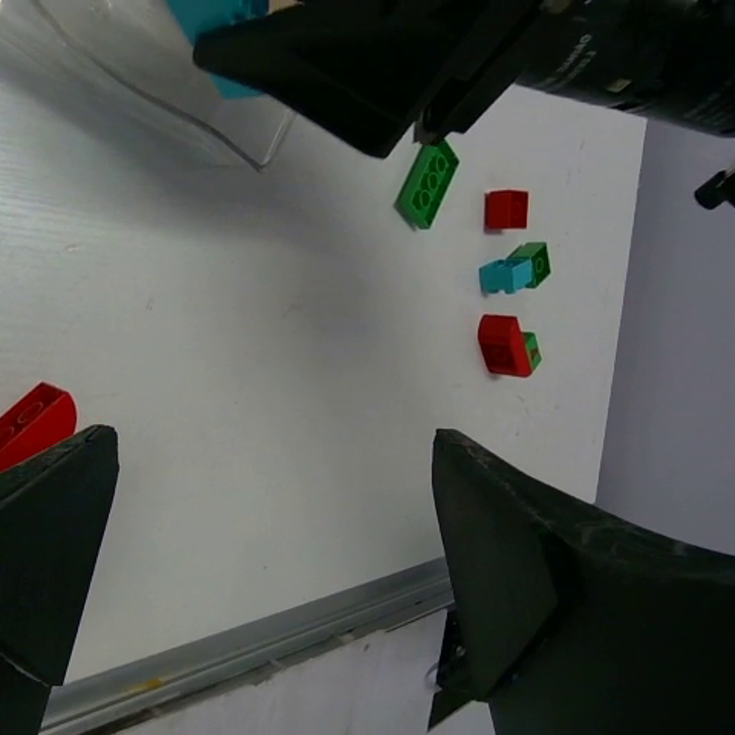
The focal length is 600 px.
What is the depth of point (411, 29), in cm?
18.4
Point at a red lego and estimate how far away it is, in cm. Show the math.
Location: (507, 207)
Opposite edges: (486, 209), (527, 209)
Apparent size = 527 - 486 = 41 px
True size ≈ 3.6 cm
Distance = focal length × true size / apparent size = 600 × 3.6 / 41 = 52.7 cm
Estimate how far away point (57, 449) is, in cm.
12.4
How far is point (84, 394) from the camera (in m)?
0.300
